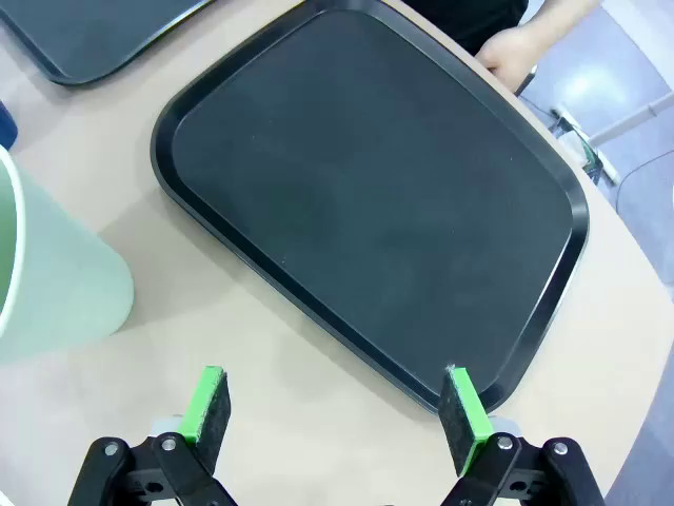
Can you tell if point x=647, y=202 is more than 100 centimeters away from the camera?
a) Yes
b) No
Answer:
a) Yes
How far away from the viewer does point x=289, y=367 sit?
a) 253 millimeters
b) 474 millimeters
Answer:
a) 253 millimeters
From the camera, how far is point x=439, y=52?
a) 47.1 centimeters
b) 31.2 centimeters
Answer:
b) 31.2 centimeters
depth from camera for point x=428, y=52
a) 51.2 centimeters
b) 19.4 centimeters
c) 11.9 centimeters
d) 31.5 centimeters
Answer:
d) 31.5 centimeters
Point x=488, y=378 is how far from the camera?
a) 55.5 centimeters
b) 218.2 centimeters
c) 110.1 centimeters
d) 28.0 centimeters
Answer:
d) 28.0 centimeters
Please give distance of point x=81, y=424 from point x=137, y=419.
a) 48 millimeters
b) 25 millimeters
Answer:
a) 48 millimeters
